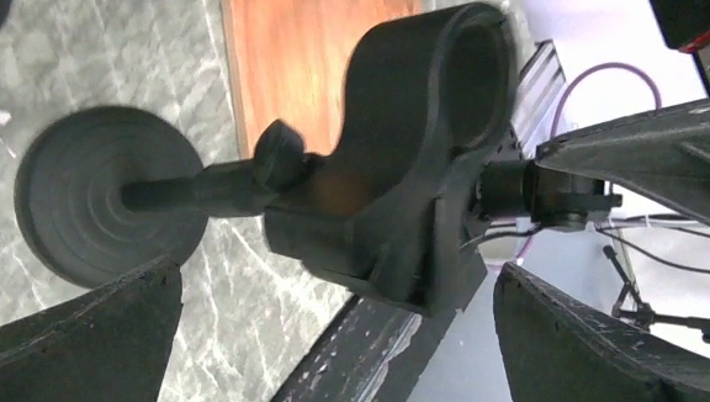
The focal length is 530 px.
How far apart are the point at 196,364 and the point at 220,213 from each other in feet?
0.57

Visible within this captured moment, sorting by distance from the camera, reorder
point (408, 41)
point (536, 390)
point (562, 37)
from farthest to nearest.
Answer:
point (562, 37) → point (408, 41) → point (536, 390)

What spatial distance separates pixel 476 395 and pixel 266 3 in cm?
45.6

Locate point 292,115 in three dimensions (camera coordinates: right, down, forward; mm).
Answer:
(-47, -64, 402)

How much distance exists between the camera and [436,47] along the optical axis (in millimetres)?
150

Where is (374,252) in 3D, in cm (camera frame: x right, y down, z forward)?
(0.5, 1.3, 13.8)

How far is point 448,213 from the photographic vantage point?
155 millimetres

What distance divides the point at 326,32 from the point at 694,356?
38.7 cm

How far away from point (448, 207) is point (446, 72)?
4.0 cm

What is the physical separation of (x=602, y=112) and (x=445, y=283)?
28.53 inches

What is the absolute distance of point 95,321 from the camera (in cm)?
10.0

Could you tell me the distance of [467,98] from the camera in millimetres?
165

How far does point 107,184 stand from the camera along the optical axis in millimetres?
298

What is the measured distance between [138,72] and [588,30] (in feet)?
2.01

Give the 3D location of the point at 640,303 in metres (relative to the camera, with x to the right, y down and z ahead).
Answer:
(0.471, 0.170, 0.868)

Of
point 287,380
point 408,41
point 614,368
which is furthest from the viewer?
point 287,380

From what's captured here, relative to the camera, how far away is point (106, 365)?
10.4 centimetres

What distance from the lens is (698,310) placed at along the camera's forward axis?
2.718 ft

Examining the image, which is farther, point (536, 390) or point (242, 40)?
point (242, 40)

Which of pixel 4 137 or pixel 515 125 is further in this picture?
pixel 515 125

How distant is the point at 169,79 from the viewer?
34.5 centimetres

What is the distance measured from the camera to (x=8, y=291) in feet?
0.91

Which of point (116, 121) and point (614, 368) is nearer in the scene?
point (614, 368)
